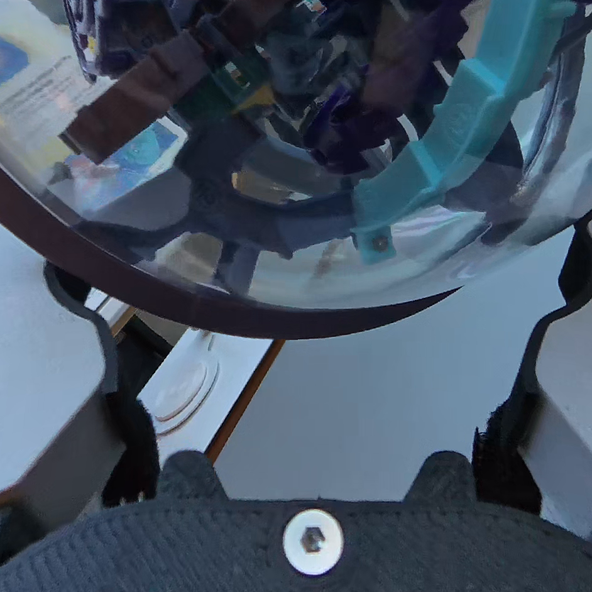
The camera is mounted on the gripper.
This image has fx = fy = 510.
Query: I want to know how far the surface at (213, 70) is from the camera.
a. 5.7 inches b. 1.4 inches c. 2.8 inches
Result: c
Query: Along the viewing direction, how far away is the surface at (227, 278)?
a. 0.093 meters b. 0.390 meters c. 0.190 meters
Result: a
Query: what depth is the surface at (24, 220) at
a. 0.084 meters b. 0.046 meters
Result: a
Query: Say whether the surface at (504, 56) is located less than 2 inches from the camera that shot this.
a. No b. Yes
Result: a
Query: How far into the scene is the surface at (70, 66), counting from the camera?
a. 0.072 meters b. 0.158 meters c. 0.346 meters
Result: a
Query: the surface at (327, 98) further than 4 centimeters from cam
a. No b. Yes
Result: b
